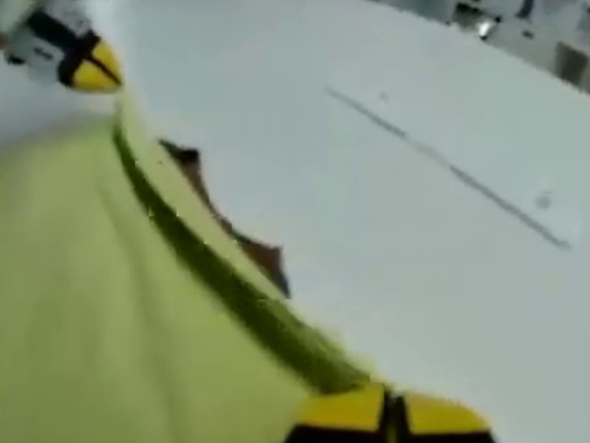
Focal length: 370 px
Tell me the distance from the viewpoint to point column 421, row 134. (Unit: metres) 0.322
At what distance from the camera does point column 371, row 260 appear, in metres? 0.205
Along the camera's depth axis, how much farther is point column 230, row 92 than point column 305, row 218, in metres? 0.139
Does point column 322, row 246 lie beyond 0.32 m of the camera? no
Can you measure point column 322, row 246 to point column 429, row 25, in metres? 0.856
